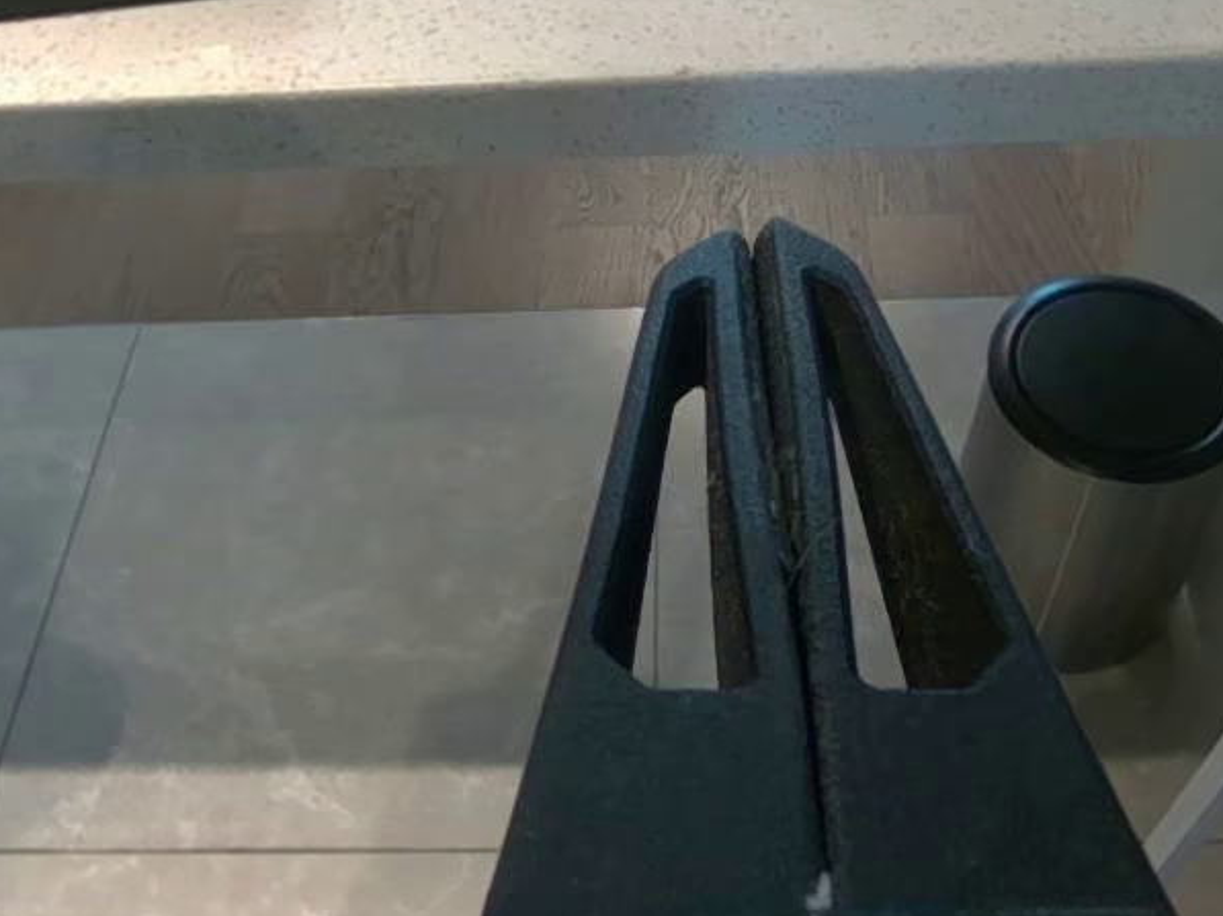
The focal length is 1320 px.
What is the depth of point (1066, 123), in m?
0.472
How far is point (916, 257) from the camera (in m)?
1.480
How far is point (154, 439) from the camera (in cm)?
138.1
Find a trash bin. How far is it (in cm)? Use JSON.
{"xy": [1111, 419], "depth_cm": 98.1}
